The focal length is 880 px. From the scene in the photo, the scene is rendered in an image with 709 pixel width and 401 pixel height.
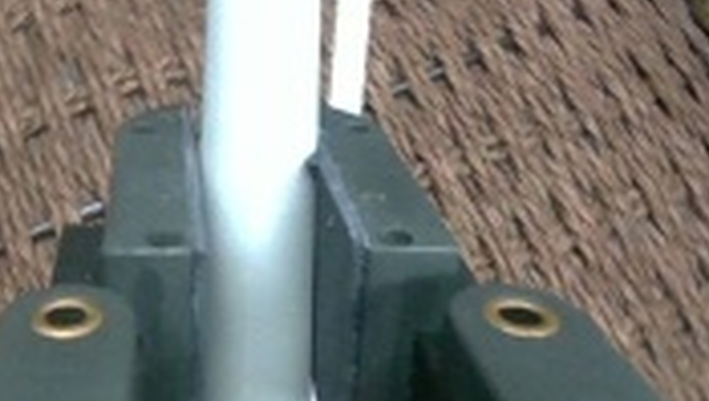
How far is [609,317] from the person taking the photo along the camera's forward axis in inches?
8.76

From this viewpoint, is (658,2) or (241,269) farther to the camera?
(658,2)

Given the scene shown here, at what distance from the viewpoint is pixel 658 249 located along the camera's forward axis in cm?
23.0

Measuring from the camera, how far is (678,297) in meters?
0.228

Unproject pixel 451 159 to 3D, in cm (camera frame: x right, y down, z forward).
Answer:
(2.2, -1.0, 22.4)

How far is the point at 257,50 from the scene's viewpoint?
0.340 feet

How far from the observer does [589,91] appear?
238mm

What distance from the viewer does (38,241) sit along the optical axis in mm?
194

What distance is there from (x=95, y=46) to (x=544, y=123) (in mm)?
114

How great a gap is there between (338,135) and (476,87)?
129 mm

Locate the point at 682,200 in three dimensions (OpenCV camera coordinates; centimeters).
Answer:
(7.8, -0.1, 23.6)

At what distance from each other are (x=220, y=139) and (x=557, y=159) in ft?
0.472

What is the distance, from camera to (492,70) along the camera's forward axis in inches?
9.20

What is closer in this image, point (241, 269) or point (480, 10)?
point (241, 269)

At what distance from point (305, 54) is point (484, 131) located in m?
0.127

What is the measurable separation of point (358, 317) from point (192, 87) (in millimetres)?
142

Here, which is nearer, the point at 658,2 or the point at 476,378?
the point at 476,378

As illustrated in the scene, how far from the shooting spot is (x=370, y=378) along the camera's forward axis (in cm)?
8.4

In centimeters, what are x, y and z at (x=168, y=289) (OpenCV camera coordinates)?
(-1.7, 0.8, 7.8)

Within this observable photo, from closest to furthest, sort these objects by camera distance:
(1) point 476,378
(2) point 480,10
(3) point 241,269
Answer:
(1) point 476,378, (3) point 241,269, (2) point 480,10

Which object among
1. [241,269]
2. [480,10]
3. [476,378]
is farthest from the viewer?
[480,10]

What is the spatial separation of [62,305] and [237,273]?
0.028 m

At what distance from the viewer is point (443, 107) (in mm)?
228
